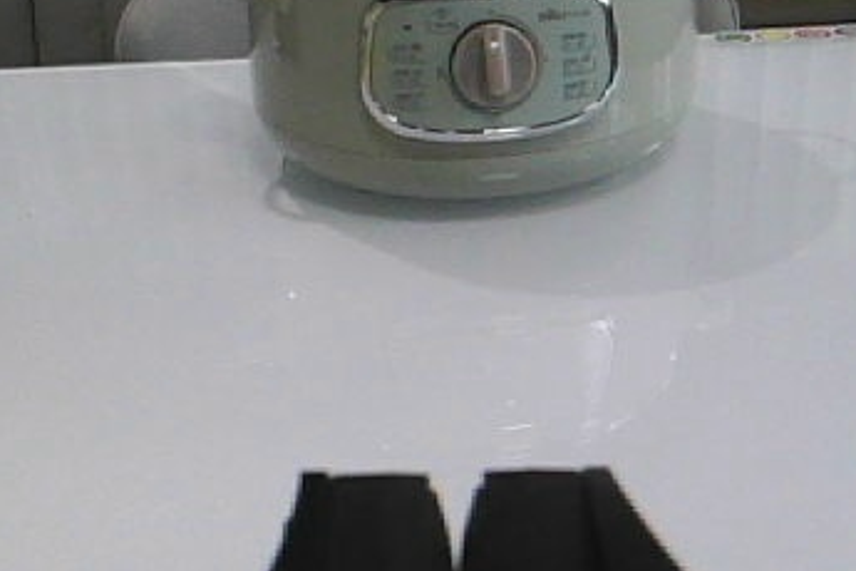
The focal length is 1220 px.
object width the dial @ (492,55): 1.6 inches.
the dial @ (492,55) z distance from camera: 21.9 inches.
